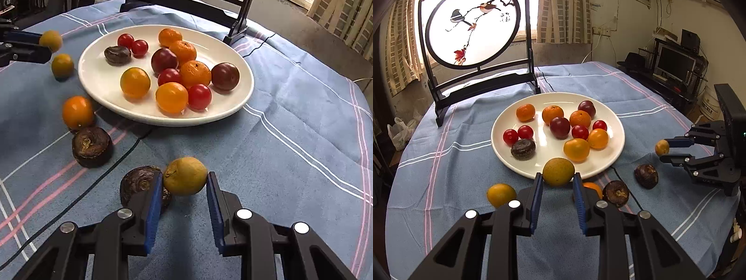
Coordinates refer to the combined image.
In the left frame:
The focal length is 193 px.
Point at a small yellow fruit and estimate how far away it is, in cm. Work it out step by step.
Position in the image: (185, 175)
Endpoints: (163, 175), (207, 175)
Size in pixels = 207 - 163 = 44 px
True size ≈ 2.7 cm
Depth = focal length × true size / size in pixels = 193 × 2.7 / 44 = 11.8 cm
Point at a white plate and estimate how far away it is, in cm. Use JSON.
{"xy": [90, 72], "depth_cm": 23.5}
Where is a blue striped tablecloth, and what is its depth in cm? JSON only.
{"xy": [293, 134], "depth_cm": 25.3}
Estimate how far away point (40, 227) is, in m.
0.117
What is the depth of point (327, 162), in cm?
22.8
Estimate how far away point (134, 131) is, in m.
0.208
